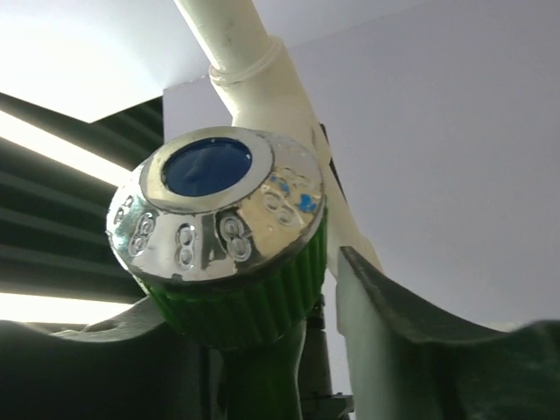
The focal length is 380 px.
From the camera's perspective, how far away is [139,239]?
71mm

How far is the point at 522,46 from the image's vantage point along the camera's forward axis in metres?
0.578

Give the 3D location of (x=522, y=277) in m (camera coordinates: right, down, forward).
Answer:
(0.327, 0.091, 0.498)

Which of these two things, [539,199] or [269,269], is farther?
[539,199]

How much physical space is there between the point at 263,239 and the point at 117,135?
263.3 centimetres

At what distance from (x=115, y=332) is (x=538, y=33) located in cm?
72.3

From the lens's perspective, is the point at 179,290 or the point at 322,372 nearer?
the point at 179,290

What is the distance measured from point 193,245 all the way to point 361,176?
0.592 metres

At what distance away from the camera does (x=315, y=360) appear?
24.0 centimetres

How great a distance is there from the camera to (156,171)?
0.254 ft

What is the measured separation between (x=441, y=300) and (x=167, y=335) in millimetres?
536

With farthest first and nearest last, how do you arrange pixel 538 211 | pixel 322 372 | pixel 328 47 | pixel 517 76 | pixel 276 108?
pixel 328 47 > pixel 517 76 > pixel 538 211 > pixel 322 372 > pixel 276 108

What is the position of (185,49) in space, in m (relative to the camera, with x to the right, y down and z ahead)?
(-0.179, -0.306, 0.731)

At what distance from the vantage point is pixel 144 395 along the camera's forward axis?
0.062 meters

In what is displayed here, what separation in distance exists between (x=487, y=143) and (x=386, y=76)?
0.211m

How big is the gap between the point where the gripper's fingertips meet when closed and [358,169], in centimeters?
51.8

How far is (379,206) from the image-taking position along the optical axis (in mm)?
611

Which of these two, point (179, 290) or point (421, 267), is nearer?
point (179, 290)

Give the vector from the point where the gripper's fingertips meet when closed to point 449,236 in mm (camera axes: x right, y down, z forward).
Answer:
(248, 22, 403)

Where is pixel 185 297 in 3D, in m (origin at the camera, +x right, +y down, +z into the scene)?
(-0.017, 0.016, 0.069)

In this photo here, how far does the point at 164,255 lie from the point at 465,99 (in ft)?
2.102

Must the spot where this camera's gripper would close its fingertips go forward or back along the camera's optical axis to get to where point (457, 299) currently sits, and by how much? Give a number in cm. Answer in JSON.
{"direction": "forward", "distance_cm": 37.7}

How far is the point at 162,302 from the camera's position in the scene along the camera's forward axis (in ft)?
0.241

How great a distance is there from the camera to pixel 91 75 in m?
0.775

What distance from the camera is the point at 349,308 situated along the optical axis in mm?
121

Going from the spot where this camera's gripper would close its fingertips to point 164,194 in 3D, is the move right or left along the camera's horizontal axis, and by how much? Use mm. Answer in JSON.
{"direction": "left", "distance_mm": 25}

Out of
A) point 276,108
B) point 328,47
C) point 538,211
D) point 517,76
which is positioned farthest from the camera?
point 328,47
